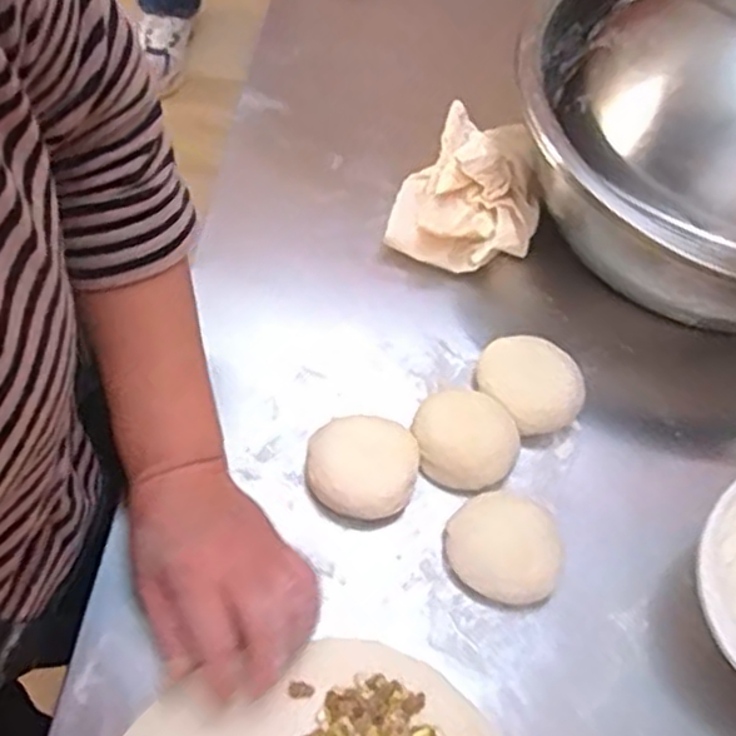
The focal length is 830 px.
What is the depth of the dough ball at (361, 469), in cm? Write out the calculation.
Opposite edges: (304, 471), (418, 471)
True size ≈ 7.1 cm
Size in the image = 418 − 304 = 114 px
Depth = focal length × true size / size in the image = 830 × 7.1 / 114 = 51.7 cm
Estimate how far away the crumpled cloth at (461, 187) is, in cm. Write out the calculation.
Opposite edges: (513, 125), (452, 273)
True size ≈ 11.9 cm
Size in the image = √((513 − 452)² + (273 − 125)²) = 160 px
Depth = focal length × true size / size in the image = 830 × 11.9 / 160 = 61.7 cm
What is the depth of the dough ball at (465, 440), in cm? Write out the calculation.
Opposite edges: (413, 436), (520, 436)
True size ≈ 6.7 cm
Size in the image = 520 − 413 = 107 px
Depth = focal length × true size / size in the image = 830 × 6.7 / 107 = 52.0 cm
